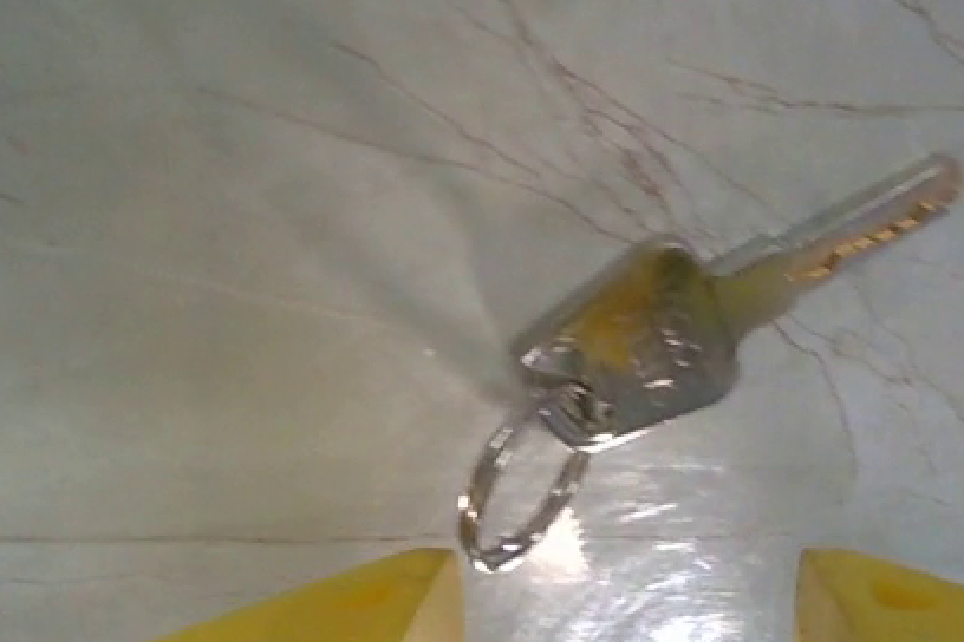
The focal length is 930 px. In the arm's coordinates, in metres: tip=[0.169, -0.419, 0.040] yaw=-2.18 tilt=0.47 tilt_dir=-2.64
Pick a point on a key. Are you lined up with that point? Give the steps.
Key: pixel (684, 329)
Going straight down, the gripper lands at: (558, 459)
Error right in the picture ≈ 0.013 m
Error up in the picture ≈ 0.019 m
Picture right, in the arm's axes = (cos(yaw), sin(yaw)) = (cos(-2.18), sin(-2.18)) = (-0.572, -0.820)
Picture up, in the arm's axes = (-sin(yaw), cos(yaw)) = (0.820, -0.572)
Move = error right × picture right + error up × picture up = 0.013 × (-0.572, -0.820) + 0.019 × (0.820, -0.572) = (0.008, -0.022) m
New position = tip + move = (0.169, -0.419) + (0.008, -0.022) = (0.177, -0.441) m
Distance to move = √(0.008² + (-0.022)²) = 0.023 m
Lined up (within 0.02 m)? 0.023 ≥ 0.02, so no
